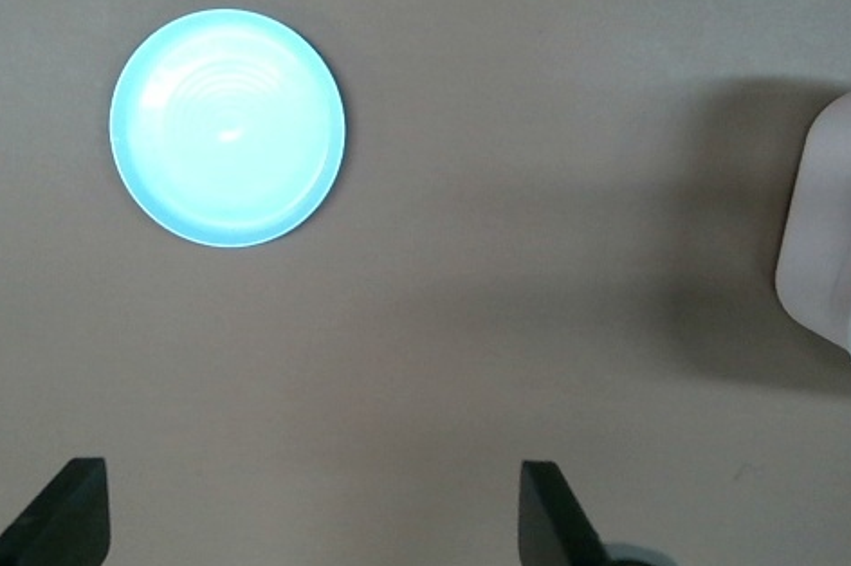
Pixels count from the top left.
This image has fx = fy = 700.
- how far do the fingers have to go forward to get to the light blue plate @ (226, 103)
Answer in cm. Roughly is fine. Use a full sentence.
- The light blue plate @ (226, 103) lies ahead of the gripper tips, along the gripper axis, by 41 cm.
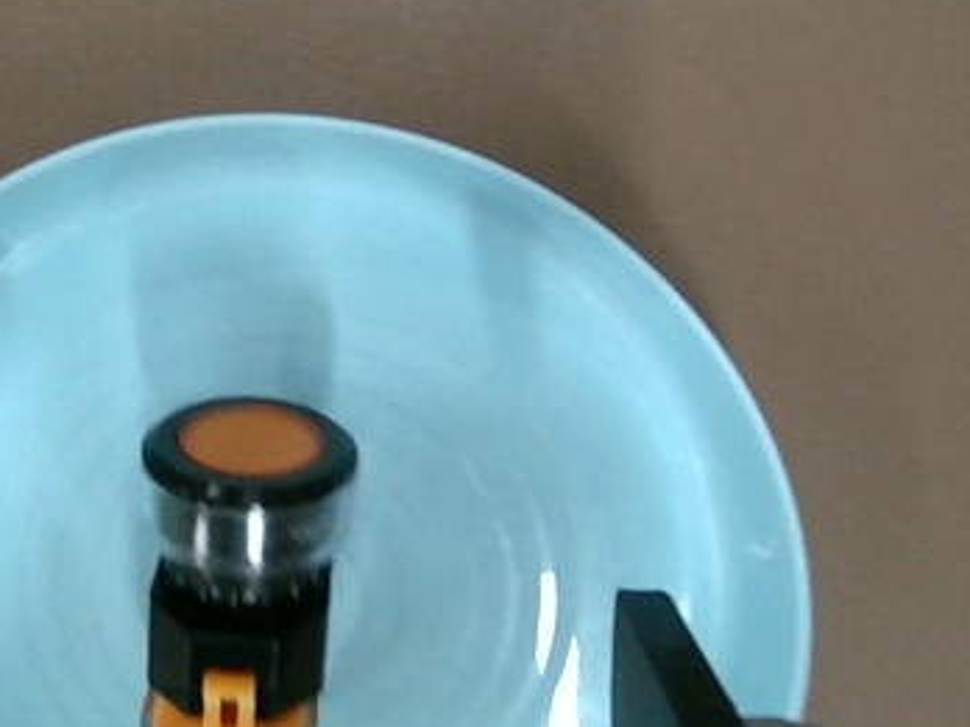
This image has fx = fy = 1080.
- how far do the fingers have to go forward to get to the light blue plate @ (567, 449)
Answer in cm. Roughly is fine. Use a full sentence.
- The light blue plate @ (567, 449) lies ahead of the gripper tips, along the gripper axis, by 3 cm.
